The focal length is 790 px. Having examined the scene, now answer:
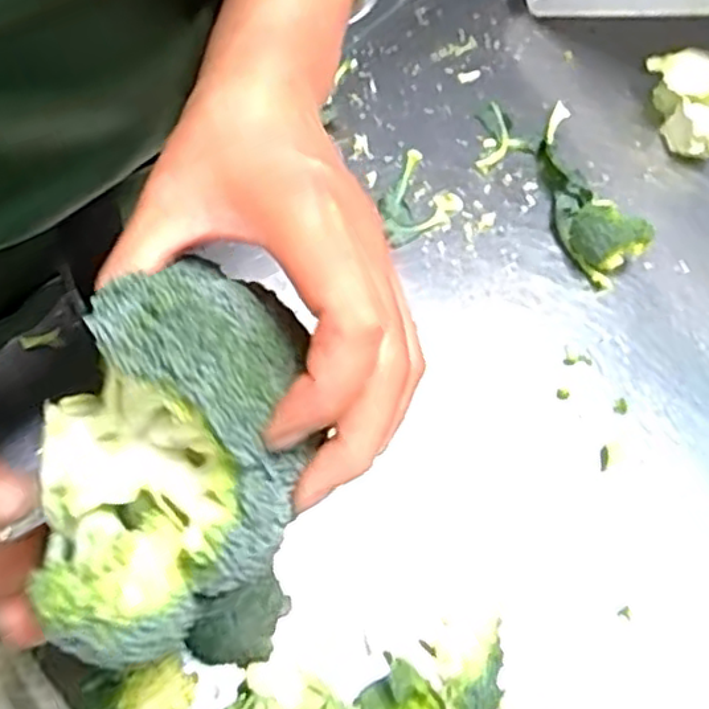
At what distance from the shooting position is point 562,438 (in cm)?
50.5

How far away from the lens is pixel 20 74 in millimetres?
200

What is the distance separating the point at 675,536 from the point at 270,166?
0.351m

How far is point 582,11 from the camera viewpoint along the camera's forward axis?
0.636 metres

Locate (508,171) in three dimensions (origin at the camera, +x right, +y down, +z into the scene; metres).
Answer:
(0.116, -0.141, 0.589)

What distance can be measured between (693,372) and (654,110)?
0.763 feet

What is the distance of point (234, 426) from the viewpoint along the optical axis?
0.227 metres

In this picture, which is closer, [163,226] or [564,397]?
[163,226]

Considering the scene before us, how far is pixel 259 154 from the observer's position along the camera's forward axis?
25.0 centimetres

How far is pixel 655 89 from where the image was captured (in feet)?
2.017

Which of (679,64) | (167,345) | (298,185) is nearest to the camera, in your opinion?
(167,345)

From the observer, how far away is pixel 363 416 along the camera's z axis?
0.797ft

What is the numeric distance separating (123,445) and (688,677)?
1.109ft

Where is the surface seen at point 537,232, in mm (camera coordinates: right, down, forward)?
(131, -91, 567)

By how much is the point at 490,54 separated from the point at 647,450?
34.9cm

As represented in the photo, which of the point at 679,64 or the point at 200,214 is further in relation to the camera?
the point at 679,64

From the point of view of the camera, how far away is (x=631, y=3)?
60.6cm

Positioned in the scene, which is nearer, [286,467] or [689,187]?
[286,467]

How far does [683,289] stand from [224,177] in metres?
0.417

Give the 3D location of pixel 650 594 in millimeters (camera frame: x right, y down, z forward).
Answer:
(159, 125, 466)

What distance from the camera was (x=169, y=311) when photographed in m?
0.225

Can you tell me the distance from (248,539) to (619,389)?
346mm

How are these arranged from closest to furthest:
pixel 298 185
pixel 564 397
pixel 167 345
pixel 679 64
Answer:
pixel 167 345 → pixel 298 185 → pixel 564 397 → pixel 679 64
